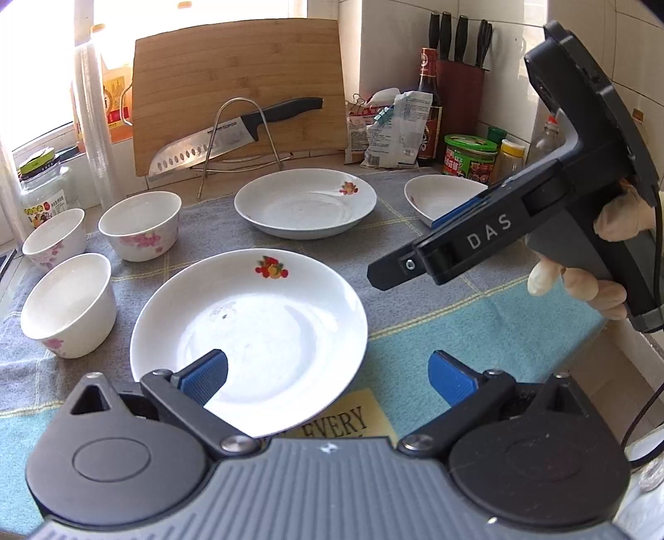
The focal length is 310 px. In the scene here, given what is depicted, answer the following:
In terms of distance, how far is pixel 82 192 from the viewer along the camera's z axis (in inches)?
16.40

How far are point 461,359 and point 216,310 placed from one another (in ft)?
0.696

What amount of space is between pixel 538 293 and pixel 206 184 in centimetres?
49.6

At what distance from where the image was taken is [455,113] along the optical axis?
51.6 cm

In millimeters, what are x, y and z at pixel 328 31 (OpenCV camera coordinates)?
(-2, -420, 402)

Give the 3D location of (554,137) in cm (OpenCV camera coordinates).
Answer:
(39.9, -25.0, 39.7)

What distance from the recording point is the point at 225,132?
1.346 feet

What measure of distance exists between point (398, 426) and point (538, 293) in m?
0.127

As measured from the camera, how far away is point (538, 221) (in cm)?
10.2

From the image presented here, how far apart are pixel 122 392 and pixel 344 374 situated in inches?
5.46

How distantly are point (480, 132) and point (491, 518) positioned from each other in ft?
2.292

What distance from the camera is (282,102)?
0.414 meters

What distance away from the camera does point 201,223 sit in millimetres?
378

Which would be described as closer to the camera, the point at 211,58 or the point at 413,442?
the point at 413,442

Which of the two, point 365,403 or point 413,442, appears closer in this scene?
point 413,442

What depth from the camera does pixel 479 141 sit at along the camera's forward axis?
0.481 meters

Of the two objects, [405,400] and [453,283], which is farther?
[453,283]

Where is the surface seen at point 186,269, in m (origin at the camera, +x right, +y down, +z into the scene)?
(-0.128, -0.008, 0.257)

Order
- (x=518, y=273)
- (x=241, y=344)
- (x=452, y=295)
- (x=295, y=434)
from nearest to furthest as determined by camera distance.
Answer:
(x=295, y=434) < (x=241, y=344) < (x=452, y=295) < (x=518, y=273)

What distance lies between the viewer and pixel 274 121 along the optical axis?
420mm

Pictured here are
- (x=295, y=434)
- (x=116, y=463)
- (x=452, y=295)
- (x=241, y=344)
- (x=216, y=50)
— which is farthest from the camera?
(x=216, y=50)

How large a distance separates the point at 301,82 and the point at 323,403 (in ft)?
1.524

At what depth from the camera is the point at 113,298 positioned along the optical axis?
22.6cm
